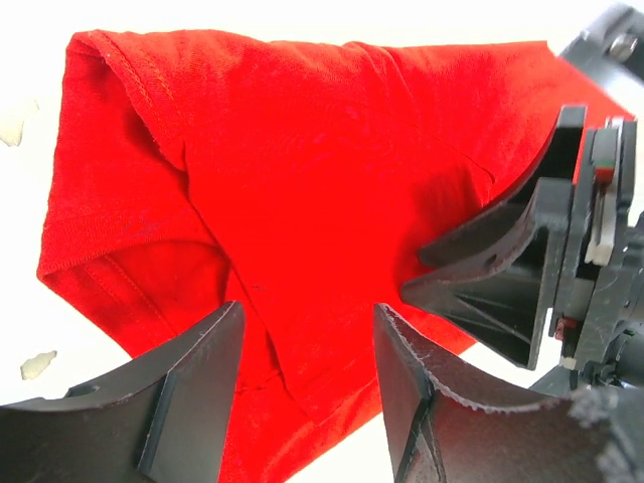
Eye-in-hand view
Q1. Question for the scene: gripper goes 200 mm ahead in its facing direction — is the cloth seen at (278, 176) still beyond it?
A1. No.

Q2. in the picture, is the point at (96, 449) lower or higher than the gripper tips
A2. Lower.

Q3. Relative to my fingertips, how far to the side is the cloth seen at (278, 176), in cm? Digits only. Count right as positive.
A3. -1.5

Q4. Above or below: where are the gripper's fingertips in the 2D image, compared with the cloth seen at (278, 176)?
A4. Below.

